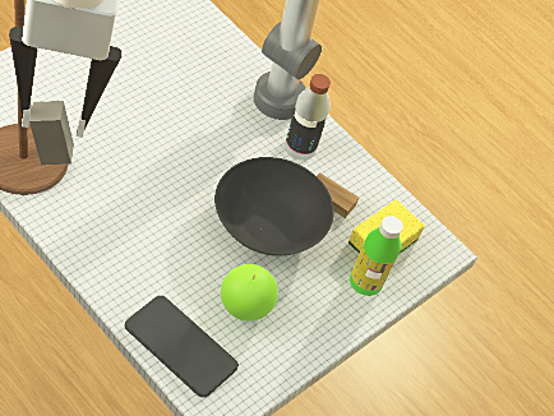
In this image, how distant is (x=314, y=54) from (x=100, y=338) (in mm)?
1010

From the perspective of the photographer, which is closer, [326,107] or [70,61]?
[326,107]

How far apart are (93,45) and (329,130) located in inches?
28.00

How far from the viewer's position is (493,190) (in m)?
2.865

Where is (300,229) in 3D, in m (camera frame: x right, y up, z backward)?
(0.036, -0.032, -1.609)

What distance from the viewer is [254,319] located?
4.825ft

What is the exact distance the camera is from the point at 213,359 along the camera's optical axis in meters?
1.445

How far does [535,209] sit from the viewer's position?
2852 millimetres

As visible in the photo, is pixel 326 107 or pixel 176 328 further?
pixel 326 107

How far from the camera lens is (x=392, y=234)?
1457 mm

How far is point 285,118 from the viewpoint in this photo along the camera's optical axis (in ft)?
5.696

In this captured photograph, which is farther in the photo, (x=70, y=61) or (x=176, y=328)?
(x=70, y=61)

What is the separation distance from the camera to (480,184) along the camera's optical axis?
113.03 inches

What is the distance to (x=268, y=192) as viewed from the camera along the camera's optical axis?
1.636 metres

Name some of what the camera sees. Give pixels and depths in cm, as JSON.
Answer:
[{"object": "phone", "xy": [181, 346], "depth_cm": 144.8}, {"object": "bottle", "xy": [309, 119], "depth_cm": 162.2}, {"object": "block", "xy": [51, 132], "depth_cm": 118.9}]

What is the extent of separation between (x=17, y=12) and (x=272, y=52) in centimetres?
44.1

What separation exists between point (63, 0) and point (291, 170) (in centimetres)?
64.0

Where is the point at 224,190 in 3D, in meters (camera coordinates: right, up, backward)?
(-0.080, 0.026, -1.587)
